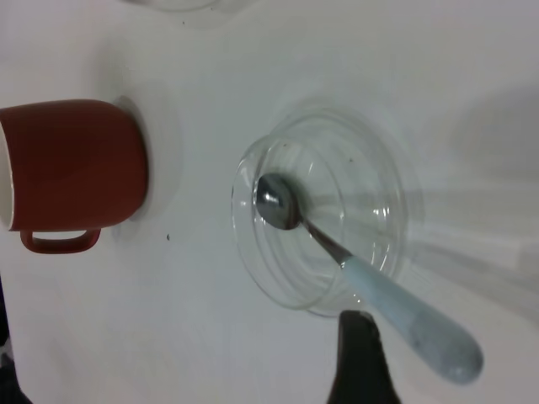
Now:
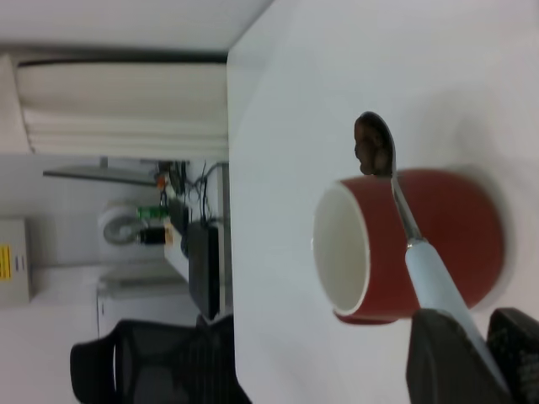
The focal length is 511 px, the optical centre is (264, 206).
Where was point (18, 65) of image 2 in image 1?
out of view
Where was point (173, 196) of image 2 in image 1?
out of view
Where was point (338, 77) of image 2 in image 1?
[43, 50]
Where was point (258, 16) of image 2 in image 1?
out of view
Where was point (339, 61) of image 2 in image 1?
[42, 35]
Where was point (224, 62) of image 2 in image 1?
out of view
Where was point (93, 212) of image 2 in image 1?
out of view
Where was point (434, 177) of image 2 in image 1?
[82, 105]
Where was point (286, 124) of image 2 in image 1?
hidden
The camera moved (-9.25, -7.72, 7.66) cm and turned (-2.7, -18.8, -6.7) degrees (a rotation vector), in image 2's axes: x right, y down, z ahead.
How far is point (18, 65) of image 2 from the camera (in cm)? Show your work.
In image 1: out of view, so can't triangulate
Depth by eye ≈ 81.6 cm
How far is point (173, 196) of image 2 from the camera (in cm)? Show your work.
In image 1: out of view, so can't triangulate
Depth by eye ≈ 205.6 cm
